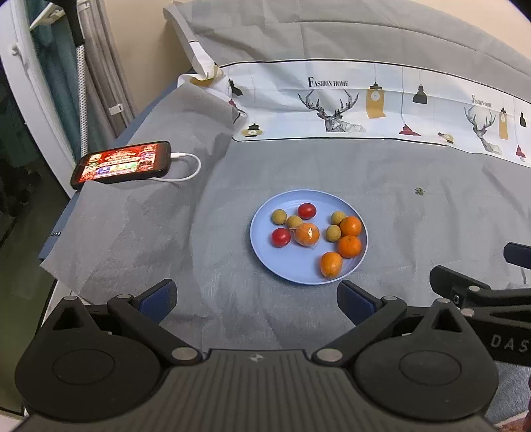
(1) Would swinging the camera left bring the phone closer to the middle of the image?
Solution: yes
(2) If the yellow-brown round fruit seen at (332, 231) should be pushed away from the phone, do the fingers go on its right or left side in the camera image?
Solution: left
